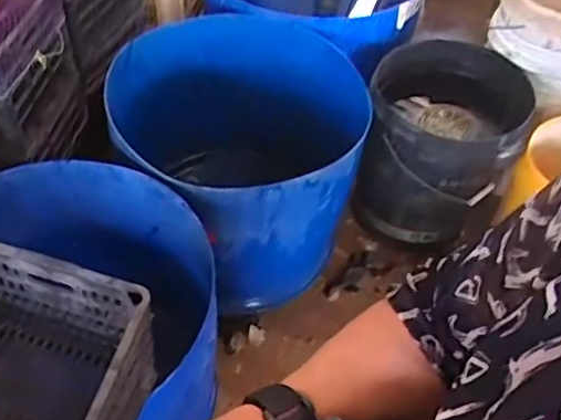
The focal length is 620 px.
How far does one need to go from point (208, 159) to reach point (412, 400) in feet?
4.62

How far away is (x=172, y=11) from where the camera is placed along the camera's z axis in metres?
1.80

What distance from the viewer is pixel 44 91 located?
1278mm

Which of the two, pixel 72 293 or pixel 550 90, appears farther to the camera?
pixel 550 90

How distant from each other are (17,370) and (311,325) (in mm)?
780

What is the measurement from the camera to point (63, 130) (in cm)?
137.4

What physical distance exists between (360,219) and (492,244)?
1.35 m

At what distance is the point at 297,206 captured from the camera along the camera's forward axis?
50.47 inches

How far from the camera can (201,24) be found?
1.55 meters

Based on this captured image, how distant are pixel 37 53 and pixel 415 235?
967 millimetres

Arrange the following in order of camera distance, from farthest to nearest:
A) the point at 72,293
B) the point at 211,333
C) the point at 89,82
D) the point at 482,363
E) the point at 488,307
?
the point at 89,82 > the point at 211,333 > the point at 72,293 > the point at 488,307 > the point at 482,363

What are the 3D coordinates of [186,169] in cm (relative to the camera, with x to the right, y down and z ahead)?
(-27.1, -11.1, 177.0)

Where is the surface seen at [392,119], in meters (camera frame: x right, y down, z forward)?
(0.234, -0.187, 1.426)

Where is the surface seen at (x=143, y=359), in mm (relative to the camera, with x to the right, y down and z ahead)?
(-192, 210, 832)

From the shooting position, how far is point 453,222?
1.52 m

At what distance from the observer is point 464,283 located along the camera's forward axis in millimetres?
353

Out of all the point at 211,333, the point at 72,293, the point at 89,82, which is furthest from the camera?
the point at 89,82

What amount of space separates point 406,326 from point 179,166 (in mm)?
1421

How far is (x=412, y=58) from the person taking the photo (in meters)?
1.59

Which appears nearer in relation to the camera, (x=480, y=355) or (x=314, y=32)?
(x=480, y=355)

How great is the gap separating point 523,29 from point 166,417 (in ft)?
4.02

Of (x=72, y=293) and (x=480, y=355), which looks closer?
(x=480, y=355)

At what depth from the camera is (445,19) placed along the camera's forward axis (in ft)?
8.35
